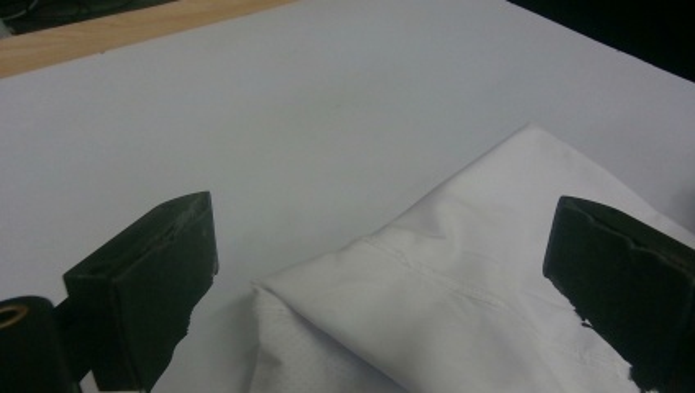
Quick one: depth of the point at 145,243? ~7 centimetres.
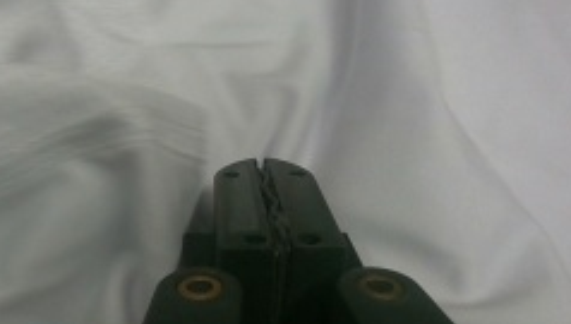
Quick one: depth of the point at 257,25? ~14 centimetres.
